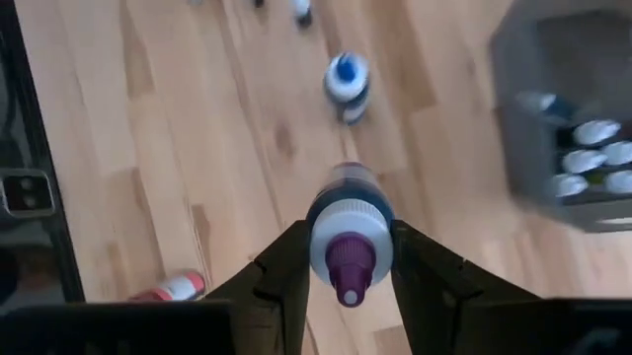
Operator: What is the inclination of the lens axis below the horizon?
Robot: 83 degrees
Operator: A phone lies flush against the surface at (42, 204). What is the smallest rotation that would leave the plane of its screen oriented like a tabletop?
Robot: 82 degrees
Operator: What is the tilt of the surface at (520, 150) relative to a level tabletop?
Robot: 3 degrees
